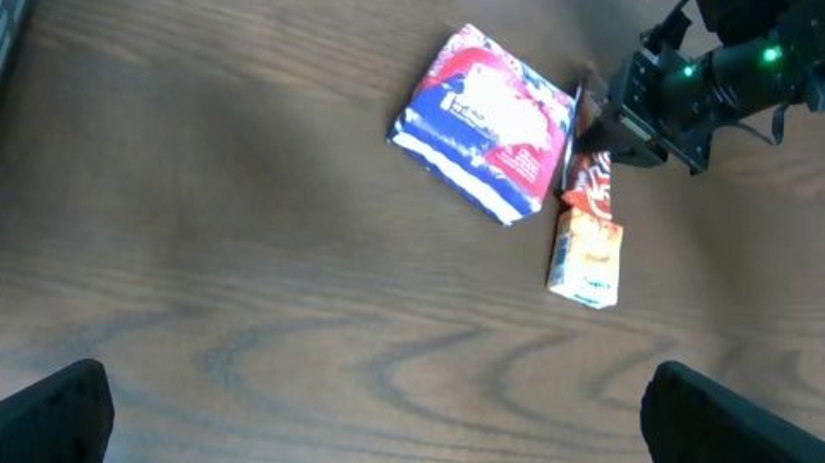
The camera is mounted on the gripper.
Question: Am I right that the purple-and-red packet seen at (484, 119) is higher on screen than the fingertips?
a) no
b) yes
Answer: b

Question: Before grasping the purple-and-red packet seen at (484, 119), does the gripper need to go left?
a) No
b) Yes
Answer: a

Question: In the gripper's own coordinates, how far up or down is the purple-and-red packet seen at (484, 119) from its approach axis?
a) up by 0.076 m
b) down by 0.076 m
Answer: b

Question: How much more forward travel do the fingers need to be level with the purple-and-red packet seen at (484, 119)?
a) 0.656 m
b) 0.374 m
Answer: b

